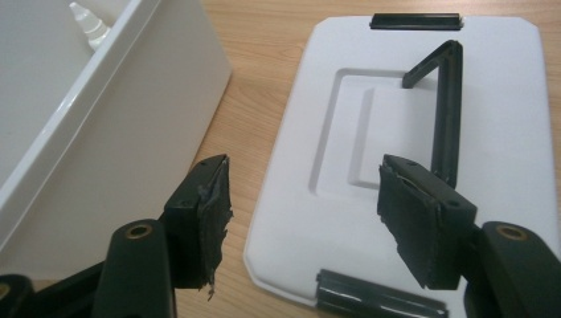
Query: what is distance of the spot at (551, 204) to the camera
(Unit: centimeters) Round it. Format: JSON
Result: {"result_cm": 16}
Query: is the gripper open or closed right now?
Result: open
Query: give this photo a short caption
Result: gripper over a white lid on a table
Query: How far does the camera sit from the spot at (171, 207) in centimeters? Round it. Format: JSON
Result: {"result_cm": 7}
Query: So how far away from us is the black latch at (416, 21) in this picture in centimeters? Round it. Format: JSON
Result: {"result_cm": 23}
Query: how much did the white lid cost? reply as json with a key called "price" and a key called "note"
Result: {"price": null, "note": "can't tell the price from the photo"}
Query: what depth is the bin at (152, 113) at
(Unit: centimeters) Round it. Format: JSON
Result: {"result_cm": 20}
